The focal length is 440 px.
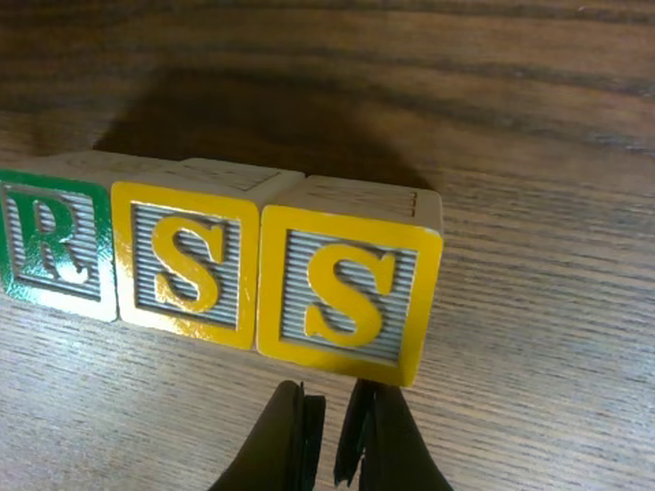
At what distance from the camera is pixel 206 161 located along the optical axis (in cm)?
10.5

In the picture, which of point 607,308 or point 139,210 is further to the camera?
point 607,308

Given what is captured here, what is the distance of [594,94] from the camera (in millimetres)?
87

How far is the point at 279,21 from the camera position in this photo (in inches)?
3.71

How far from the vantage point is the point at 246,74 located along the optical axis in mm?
99

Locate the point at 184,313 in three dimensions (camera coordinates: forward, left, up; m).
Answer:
(0.084, 0.027, -0.013)

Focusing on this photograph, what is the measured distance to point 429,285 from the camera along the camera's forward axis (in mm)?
70

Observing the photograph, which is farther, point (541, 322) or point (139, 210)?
point (541, 322)

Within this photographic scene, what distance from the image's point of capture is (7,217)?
0.284 ft

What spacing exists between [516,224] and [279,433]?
0.07 metres

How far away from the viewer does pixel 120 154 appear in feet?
0.35

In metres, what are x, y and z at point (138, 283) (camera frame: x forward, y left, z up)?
(0.084, 0.037, -0.007)

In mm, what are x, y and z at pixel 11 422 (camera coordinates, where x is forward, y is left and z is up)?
(158, 118, -66)

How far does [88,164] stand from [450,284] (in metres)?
0.09

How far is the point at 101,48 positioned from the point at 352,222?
0.08 metres

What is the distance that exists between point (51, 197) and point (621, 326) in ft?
0.40

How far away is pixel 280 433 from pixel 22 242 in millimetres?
67

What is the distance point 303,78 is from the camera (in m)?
0.10

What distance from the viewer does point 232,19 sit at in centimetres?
9.6

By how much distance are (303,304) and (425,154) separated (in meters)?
0.04

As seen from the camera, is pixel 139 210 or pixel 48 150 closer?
pixel 139 210
